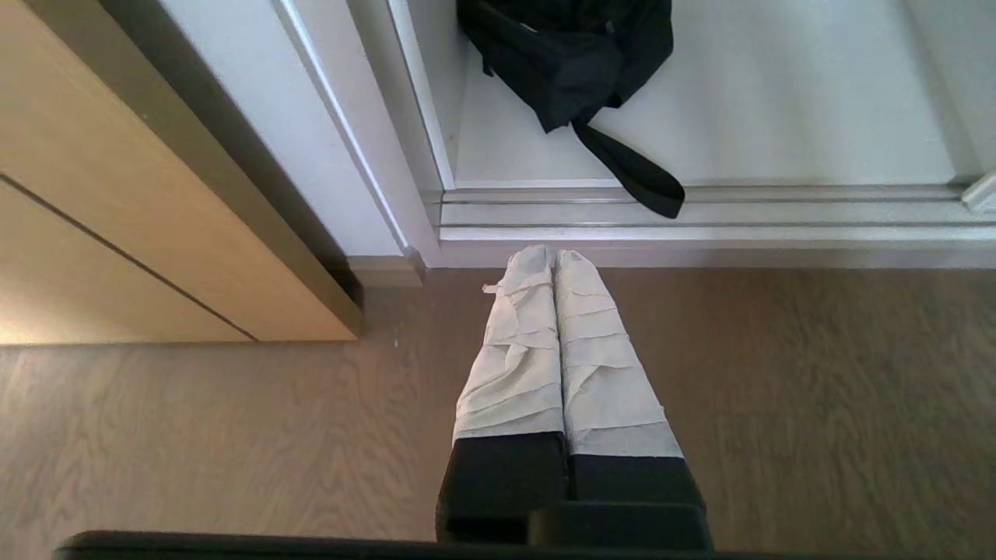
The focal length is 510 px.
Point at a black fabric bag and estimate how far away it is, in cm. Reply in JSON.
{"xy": [576, 51], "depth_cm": 70.4}
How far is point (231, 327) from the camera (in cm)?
66.8
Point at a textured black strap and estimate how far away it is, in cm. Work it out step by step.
Location: (648, 181)
Edges: (581, 142), (681, 204)
Size in pixels = sqrt((681 - 581)**2 + (204 - 142)**2) = 118 px
Real size ~ 16.9 cm
Distance = focal length * real size / size in pixels = 510 * 16.9 / 118 = 73.0 cm
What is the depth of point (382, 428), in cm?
68.1
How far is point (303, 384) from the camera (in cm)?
71.4
